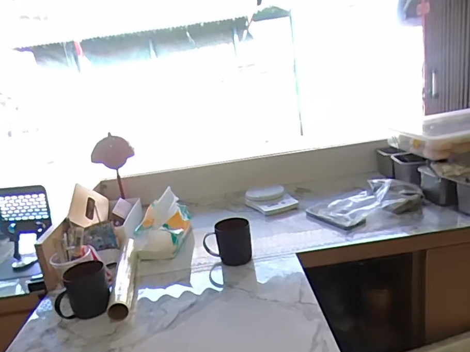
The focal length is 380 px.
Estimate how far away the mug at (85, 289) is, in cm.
81.2
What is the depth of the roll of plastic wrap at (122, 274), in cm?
90.8
